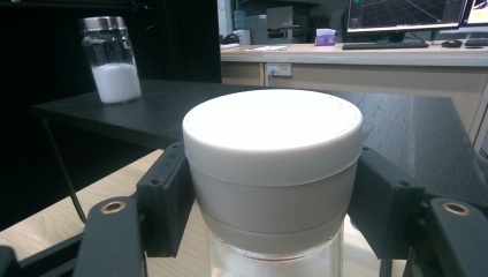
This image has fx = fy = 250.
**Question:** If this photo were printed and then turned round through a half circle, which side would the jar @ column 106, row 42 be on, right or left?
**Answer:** right

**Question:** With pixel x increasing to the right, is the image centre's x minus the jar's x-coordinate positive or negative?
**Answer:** positive

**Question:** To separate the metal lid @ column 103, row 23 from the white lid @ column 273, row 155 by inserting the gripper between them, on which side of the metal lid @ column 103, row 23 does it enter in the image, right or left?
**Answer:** right

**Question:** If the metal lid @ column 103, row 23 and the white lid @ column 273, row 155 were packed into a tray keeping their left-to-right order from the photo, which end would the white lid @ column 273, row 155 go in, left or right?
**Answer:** right

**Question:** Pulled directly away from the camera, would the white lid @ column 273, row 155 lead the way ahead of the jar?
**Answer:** no

